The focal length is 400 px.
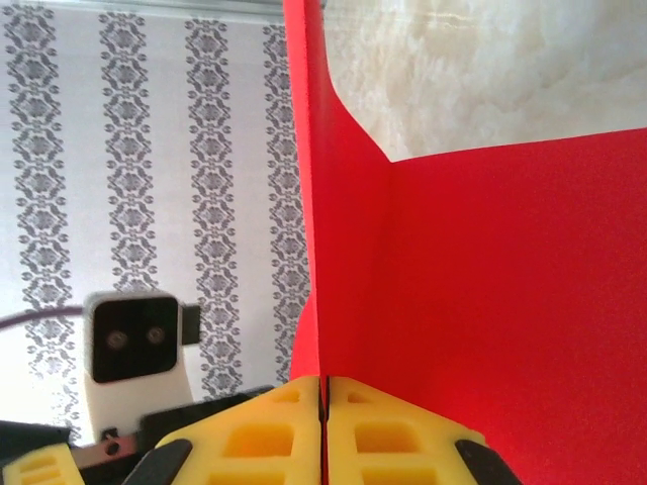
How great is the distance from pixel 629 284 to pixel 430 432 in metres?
0.15

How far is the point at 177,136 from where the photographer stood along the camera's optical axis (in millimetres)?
682

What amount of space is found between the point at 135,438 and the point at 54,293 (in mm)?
543

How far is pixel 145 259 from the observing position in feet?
2.21

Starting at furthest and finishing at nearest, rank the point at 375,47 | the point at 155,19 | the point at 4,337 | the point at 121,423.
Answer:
the point at 155,19, the point at 4,337, the point at 375,47, the point at 121,423

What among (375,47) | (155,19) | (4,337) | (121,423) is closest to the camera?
(121,423)

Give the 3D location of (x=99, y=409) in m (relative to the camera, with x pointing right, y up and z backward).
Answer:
(-0.109, -0.080, -0.192)

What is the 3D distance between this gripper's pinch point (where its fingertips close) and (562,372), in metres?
0.13

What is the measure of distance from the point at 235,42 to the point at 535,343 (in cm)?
70.3

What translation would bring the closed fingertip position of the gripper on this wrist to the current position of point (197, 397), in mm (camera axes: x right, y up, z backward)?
(-223, -231, -604)

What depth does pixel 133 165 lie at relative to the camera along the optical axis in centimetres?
66.7

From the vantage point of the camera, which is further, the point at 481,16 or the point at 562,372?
the point at 481,16

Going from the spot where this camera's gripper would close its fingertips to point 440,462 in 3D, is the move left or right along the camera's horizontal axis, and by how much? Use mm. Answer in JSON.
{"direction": "right", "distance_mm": 16}

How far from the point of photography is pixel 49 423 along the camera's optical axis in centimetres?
61.4

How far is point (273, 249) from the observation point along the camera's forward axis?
721 millimetres

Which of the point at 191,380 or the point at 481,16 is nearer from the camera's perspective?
the point at 481,16

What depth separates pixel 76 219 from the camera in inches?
24.98

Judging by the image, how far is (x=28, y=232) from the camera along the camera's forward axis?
610 millimetres

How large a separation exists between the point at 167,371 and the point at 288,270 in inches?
20.44

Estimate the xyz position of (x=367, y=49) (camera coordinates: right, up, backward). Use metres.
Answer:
(0.053, 0.242, -0.484)

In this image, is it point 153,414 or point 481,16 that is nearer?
point 153,414

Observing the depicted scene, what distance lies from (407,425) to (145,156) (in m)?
0.70

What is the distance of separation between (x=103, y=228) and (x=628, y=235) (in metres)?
0.70

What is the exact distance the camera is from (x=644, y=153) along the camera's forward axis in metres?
0.16

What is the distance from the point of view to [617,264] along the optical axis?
6.51 inches

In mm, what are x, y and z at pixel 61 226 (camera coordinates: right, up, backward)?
(-417, 32, -626)

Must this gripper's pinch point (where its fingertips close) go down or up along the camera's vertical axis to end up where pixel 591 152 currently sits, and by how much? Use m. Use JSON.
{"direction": "up", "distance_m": 0.077}
